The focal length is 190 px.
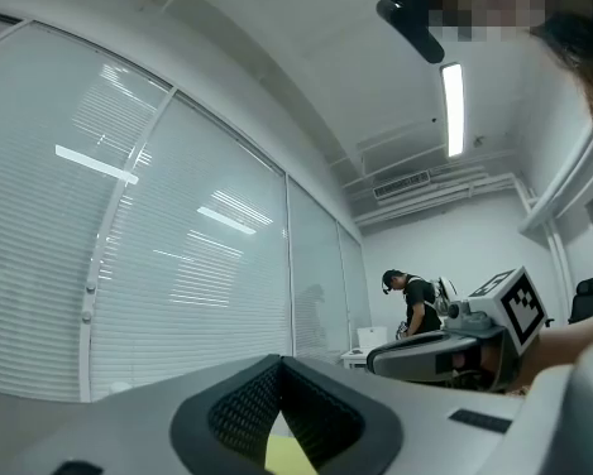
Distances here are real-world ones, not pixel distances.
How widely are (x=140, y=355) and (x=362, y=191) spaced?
11.920 feet

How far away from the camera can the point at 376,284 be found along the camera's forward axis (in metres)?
3.027

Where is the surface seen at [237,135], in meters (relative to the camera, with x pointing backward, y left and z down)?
(-1.308, 0.420, -0.758)

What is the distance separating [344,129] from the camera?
241.6cm

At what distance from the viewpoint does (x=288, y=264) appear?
1354mm

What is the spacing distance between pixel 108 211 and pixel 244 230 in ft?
2.277

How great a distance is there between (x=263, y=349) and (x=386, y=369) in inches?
37.83

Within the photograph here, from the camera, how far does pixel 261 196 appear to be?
1333mm

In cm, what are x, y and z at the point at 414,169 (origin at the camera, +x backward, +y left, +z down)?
(-306.5, -204.2, -122.0)

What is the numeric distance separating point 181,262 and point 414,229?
140.21 inches

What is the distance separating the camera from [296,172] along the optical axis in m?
1.932

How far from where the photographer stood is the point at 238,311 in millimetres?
876

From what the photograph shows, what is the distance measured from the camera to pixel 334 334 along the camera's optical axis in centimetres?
161.9

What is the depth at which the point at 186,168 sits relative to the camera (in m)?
0.879

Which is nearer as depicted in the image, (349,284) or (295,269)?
(295,269)

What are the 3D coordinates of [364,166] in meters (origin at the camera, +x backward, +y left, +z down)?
(-2.903, -1.065, -1.130)

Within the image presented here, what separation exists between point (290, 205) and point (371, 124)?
1793 mm

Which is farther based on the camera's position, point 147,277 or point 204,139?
point 204,139

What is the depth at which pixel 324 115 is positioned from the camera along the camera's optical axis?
7.304 feet

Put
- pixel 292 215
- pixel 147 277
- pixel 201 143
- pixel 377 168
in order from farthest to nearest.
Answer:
pixel 377 168, pixel 292 215, pixel 201 143, pixel 147 277

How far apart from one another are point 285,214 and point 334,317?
3.513 feet

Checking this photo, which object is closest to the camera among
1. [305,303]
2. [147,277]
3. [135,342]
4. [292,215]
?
[135,342]

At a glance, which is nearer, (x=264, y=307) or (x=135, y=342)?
(x=135, y=342)
